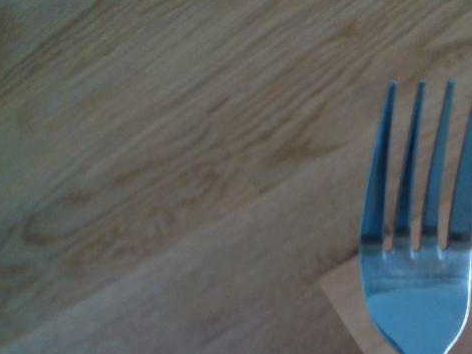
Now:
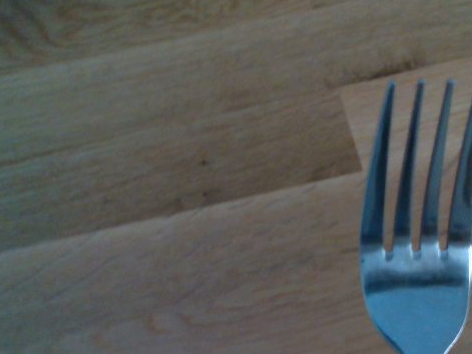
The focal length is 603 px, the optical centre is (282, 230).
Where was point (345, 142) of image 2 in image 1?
[346, 351]
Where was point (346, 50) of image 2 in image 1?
[312, 240]
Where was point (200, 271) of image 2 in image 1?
out of view
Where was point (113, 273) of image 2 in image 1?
out of view
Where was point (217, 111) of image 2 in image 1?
out of view
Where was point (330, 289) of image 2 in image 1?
out of view
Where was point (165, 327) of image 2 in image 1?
out of view
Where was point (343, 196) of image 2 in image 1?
out of view
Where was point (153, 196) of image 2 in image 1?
out of view
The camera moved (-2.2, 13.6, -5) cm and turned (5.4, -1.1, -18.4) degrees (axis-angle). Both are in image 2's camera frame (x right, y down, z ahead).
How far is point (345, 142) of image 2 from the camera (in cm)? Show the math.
Match in image 1: (346, 351)
Lens distortion: small
Without the rotation = (346, 351) rotated by (-5.4, 1.1, 18.4) degrees = (307, 427)
Disparity in y = 427 - 142 = 285 px
Pixels from centre = 427 - 230 = 197 px
Depth = (focal length × move down - pixels from centre × move ahead) / disparity = (603 × 13.6 - 197 × (-5)) / 285 = (8200.8 - (-985)) / 285 = 9185.8 / 285 = 32.2 cm
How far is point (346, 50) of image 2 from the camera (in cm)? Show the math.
Match in image 1: (312, 240)
Lens distortion: small
Without the rotation = (312, 240) rotated by (-5.4, 1.1, 18.4) degrees = (310, 307)
Disparity in y = 307 - 50 = 257 px
Pixels from centre = 307 - 230 = 77 px
Depth = (focal length × move down - pixels from centre × move ahead) / disparity = (603 × 13.6 - 77 × (-5)) / 257 = (8200.8 - (-385)) / 257 = 8585.8 / 257 = 33.4 cm
